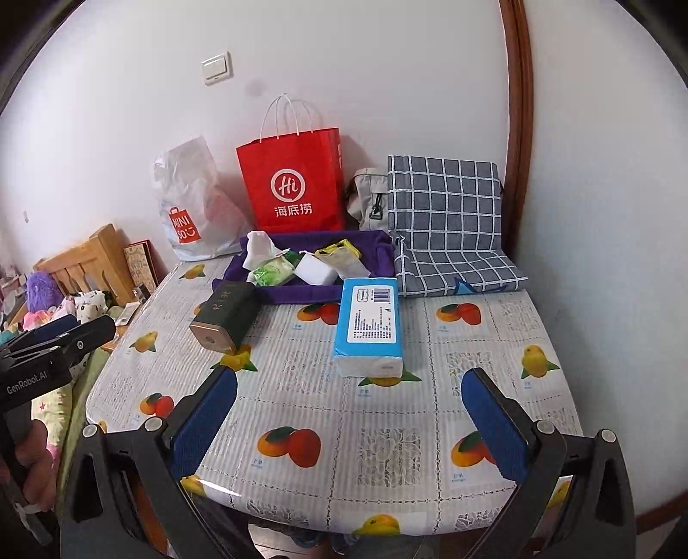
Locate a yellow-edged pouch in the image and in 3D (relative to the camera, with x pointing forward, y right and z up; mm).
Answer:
(344, 257), at (546, -11, 71)

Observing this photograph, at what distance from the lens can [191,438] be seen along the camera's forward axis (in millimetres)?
66

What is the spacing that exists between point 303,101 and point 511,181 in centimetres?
60.9

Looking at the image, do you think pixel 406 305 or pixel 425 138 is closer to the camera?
pixel 406 305

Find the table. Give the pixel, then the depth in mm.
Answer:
(387, 443), 287 mm

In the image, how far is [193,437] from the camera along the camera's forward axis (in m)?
0.067

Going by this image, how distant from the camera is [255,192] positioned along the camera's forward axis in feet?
1.955

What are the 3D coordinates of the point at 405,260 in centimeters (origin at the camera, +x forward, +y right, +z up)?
(50.3, 10.8, 6.1)

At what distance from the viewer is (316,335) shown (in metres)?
0.433

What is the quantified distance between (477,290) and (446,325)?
0.350ft

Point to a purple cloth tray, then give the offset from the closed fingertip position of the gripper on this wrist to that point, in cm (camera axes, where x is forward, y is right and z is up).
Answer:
[379, 245], offset (42.7, 6.1, 13.6)

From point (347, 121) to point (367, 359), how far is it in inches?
22.92

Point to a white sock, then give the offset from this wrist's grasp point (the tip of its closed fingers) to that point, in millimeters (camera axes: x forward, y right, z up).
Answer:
(257, 245), offset (437, -208, 142)

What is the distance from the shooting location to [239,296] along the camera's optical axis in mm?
428

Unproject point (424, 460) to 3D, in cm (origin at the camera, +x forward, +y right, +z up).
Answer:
(26.3, 9.0, -20.3)

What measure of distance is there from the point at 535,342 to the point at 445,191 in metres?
0.359

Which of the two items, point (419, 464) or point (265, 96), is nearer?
point (419, 464)

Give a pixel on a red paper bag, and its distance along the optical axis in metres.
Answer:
(292, 184), 0.578 metres

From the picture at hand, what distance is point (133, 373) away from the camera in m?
0.373

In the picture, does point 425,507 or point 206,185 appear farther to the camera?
point 206,185

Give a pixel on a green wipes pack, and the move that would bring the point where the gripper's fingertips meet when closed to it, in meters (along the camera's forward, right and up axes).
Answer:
[270,273], offset (0.379, -0.158, 0.074)

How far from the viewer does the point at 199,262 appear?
0.650 m

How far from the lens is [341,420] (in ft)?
1.039
